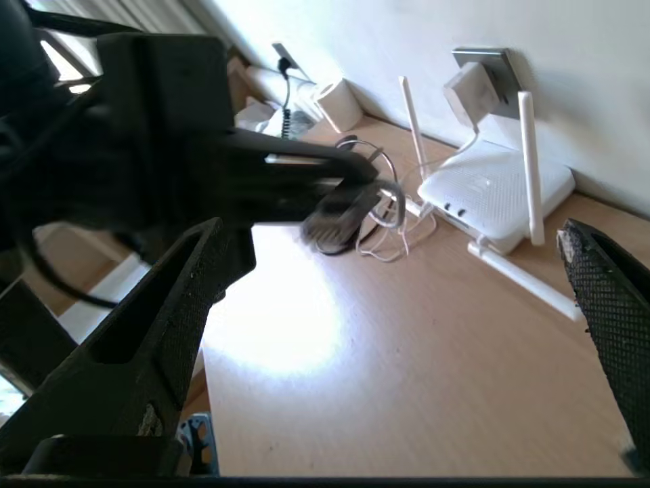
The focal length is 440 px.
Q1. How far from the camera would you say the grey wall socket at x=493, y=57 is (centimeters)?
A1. Estimated at 44.4 centimeters.

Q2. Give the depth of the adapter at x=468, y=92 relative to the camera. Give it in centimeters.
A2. About 47.4 centimeters.

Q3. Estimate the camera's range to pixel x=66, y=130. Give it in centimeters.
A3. I'd say 17.8 centimeters.

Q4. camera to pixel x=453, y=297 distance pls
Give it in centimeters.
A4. It's about 49.7 centimeters away.

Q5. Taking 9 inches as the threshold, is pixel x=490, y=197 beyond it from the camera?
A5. yes

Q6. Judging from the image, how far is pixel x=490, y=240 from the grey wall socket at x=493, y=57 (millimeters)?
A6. I get 194 millimeters.

